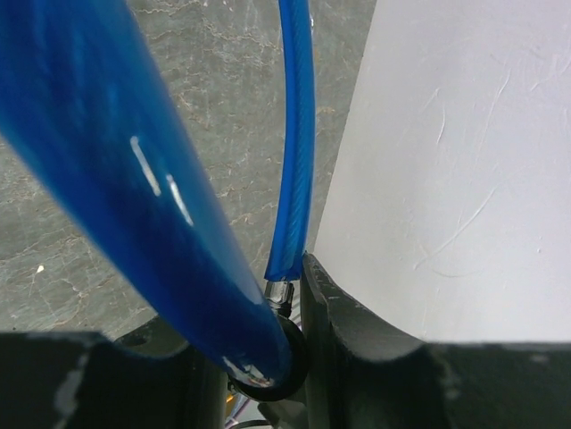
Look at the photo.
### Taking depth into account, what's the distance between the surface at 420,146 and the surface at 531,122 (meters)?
0.177 m

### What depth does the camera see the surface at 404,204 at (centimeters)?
73.4 cm

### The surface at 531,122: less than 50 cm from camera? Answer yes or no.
no

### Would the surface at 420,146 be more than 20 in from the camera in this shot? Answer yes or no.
yes

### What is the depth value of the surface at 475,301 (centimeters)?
69.8 cm

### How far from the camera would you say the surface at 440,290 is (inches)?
28.3 in

